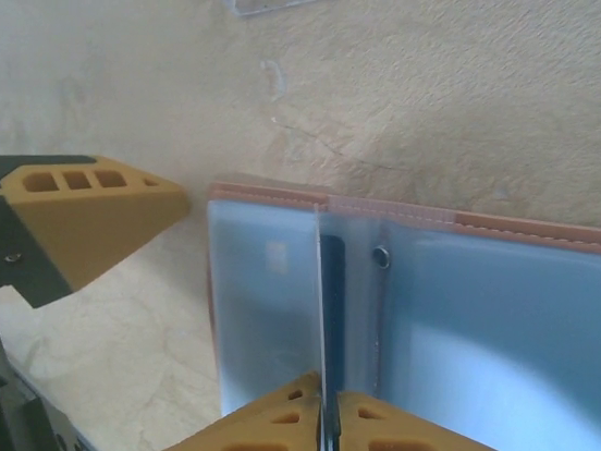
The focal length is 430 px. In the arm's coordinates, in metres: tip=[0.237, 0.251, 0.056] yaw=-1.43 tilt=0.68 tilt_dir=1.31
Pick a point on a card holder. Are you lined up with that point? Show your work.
Card holder: pixel (504, 228)
Spot straight below the gripper: (415, 350)
Gap right in the picture ≈ 0.020 m
Gap up in the picture ≈ 0.037 m
Picture right, in the arm's axes = (cos(yaw), sin(yaw)) = (cos(-1.43), sin(-1.43)) = (0.140, -0.990)
Picture up, in the arm's axes = (-sin(yaw), cos(yaw)) = (0.990, 0.140)
Move = gap right · picture right + gap up · picture up = 0.020 · (0.140, -0.990) + 0.037 · (0.990, 0.140) = (0.039, -0.015) m
Goal = tip + move = (0.237, 0.251) + (0.039, -0.015) = (0.276, 0.236) m
Length of the move = √(0.039² + (-0.015)²) = 0.042 m
Lined up (within 0.02 m)? 0.042 ≥ 0.02, so no
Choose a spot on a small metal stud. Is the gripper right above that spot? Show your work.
Small metal stud: pixel (383, 258)
Spot straight below the gripper: (415, 350)
Gap right in the picture ≈ -0.011 m
Gap up in the picture ≈ 0.026 m
Picture right, in the arm's axes = (cos(yaw), sin(yaw)) = (cos(-1.43), sin(-1.43)) = (0.140, -0.990)
Picture up, in the arm's axes = (-sin(yaw), cos(yaw)) = (0.990, 0.140)
Move = gap right · picture right + gap up · picture up = -0.011 · (0.140, -0.990) + 0.026 · (0.990, 0.140) = (0.024, 0.015) m
Goal = tip + move = (0.237, 0.251) + (0.024, 0.015) = (0.261, 0.266) m
Length of the move = √(0.024² + 0.015²) = 0.028 m
Lined up (within 0.02 m)? 0.028 ≥ 0.02, so no
